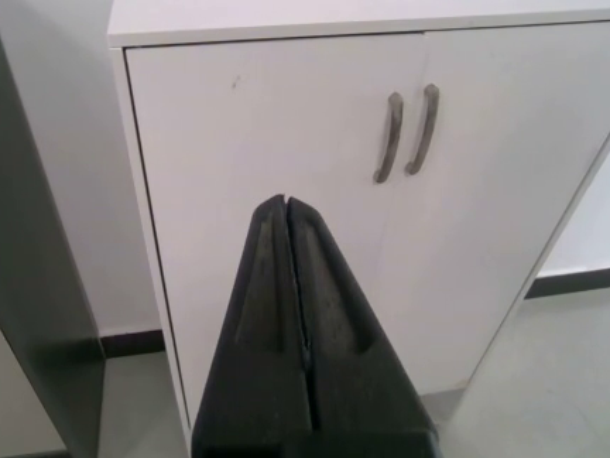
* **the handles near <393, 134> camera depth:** 46.2cm
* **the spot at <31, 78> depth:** 59.6cm
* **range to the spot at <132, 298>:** 90.3cm
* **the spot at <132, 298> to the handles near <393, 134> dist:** 66.3cm
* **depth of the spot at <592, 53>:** 48.2cm
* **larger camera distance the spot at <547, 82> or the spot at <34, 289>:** the spot at <34, 289>
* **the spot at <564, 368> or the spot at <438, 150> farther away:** the spot at <564, 368>
